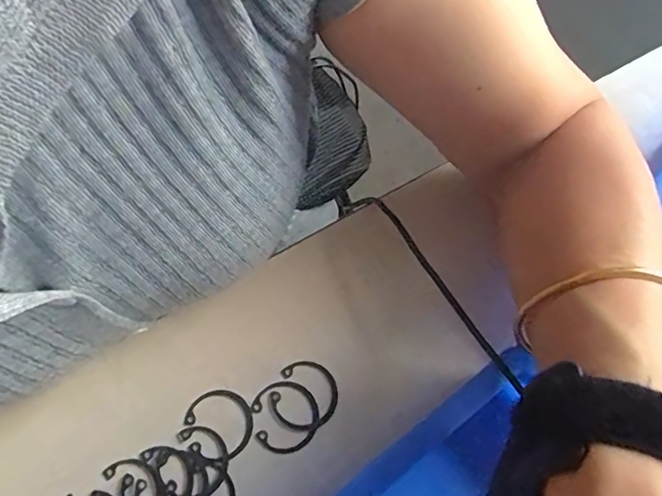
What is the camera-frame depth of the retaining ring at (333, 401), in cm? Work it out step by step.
Edges: (289, 364), (329, 419)
True size across the view ~ 3.7 cm
Apparent size = sqrt((329 - 289)**2 + (419 - 364)**2) = 68 px
Focal length ~ 500 px
Distance = focal length * true size / apparent size = 500 * 3.7 / 68 = 27.2 cm
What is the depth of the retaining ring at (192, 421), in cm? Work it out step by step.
Edges: (188, 408), (251, 435)
True size across the view ~ 3.6 cm
Apparent size = sqrt((251 - 188)**2 + (435 - 408)**2) = 69 px
Distance = focal length * true size / apparent size = 500 * 3.6 / 69 = 26.1 cm
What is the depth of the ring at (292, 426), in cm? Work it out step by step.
Edges: (285, 381), (285, 454)
True size across the view ~ 3.9 cm
Apparent size = 454 - 381 = 73 px
Distance = focal length * true size / apparent size = 500 * 3.9 / 73 = 26.7 cm
